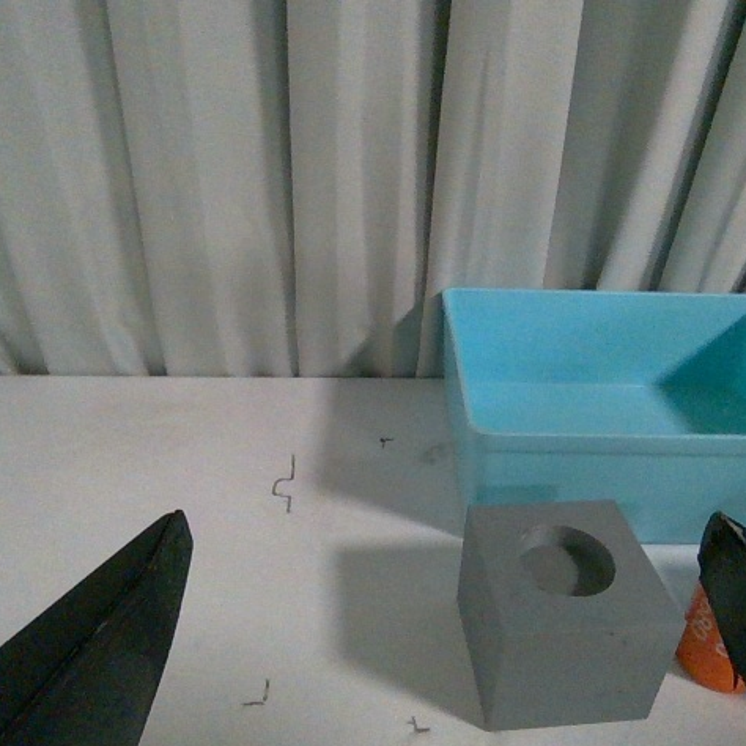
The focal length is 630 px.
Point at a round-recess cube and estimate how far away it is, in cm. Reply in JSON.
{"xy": [564, 631], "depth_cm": 29.0}
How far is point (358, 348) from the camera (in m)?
0.626
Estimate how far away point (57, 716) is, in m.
0.066
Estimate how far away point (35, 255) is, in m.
0.562
